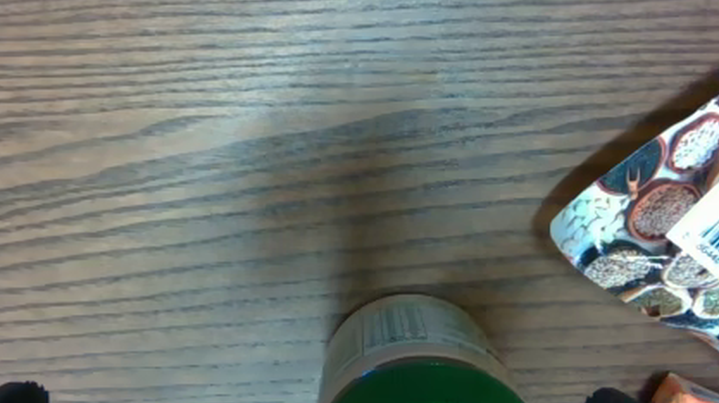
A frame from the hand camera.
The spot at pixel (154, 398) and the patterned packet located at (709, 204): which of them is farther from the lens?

spot at pixel (154, 398)

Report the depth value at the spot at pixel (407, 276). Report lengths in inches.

8.5

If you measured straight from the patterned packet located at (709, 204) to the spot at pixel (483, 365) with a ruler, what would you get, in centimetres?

8.5

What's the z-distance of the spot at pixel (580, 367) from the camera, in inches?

8.7

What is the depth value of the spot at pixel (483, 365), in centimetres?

15.7

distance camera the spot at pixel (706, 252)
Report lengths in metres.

0.177

